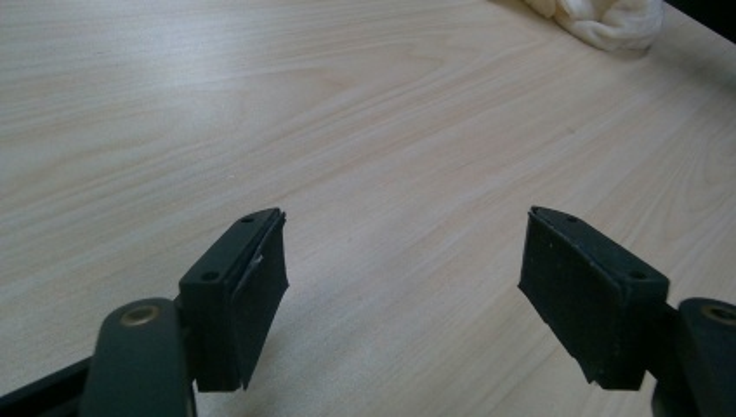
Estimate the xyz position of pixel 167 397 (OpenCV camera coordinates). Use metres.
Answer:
(-0.026, 0.025, 0.049)

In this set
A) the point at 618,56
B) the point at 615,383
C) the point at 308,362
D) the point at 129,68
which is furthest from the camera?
the point at 618,56

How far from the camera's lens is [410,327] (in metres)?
0.139

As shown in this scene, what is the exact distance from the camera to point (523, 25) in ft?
1.042

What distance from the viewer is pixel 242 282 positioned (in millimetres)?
72

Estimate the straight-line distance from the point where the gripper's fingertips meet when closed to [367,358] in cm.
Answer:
4.7

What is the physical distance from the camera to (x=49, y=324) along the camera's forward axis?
11.1cm

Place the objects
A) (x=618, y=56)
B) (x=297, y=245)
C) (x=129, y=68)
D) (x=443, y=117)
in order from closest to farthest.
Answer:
1. (x=297, y=245)
2. (x=129, y=68)
3. (x=443, y=117)
4. (x=618, y=56)

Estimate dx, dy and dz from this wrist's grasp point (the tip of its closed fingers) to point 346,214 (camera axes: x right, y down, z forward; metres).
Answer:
(-0.019, -0.005, 0.047)

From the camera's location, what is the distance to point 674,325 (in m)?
0.064

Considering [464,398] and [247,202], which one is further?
[247,202]

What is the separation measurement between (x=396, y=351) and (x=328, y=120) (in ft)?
0.376

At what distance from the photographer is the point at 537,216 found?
3.70 inches

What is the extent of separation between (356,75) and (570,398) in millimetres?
185

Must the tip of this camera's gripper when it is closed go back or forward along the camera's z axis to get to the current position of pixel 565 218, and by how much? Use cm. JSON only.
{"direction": "back", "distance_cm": 2.1}

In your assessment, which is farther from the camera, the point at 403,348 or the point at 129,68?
the point at 129,68

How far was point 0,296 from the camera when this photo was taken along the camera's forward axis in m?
0.112

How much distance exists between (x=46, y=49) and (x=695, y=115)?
1.417 ft

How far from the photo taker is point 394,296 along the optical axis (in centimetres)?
14.4

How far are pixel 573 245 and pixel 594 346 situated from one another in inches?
0.79

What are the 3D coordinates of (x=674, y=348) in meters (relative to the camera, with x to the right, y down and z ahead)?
(0.051, 0.023, 0.062)

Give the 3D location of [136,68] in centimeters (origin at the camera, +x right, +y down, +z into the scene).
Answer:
(-10.9, -6.6, 17.6)

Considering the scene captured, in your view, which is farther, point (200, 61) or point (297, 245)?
point (200, 61)

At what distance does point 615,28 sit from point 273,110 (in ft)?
1.056

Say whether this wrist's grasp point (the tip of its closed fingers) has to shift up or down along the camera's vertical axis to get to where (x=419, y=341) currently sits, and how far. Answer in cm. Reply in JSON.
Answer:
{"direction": "down", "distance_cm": 4.1}

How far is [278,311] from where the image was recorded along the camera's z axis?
0.426 feet

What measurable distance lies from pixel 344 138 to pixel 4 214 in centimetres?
13.1
